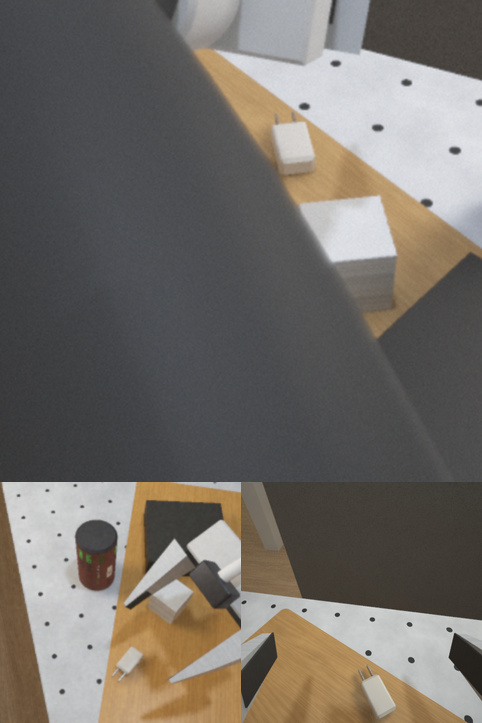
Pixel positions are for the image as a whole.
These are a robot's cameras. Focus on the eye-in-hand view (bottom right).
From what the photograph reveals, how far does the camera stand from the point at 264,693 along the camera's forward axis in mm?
214

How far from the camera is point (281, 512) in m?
0.479

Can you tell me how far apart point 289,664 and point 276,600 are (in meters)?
0.132

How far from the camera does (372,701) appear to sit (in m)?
0.201

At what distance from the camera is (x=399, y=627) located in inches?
11.26

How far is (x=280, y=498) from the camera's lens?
0.450 m

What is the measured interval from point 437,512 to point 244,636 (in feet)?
1.599

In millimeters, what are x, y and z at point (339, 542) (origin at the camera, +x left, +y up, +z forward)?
(69, 181, 531)

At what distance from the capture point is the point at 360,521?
476 mm

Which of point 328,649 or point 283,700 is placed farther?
point 328,649

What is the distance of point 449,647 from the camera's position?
267 millimetres

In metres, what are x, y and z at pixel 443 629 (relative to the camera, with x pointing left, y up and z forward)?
(-0.127, -0.042, 0.286)

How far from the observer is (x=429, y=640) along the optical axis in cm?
27.2

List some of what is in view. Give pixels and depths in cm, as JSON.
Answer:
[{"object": "plug", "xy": [377, 695], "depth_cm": 20.5}]

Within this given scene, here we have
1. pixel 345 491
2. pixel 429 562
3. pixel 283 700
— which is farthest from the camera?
pixel 429 562

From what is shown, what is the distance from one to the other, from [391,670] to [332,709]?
9.0cm

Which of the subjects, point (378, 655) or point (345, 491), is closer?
point (378, 655)

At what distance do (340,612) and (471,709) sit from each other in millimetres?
213
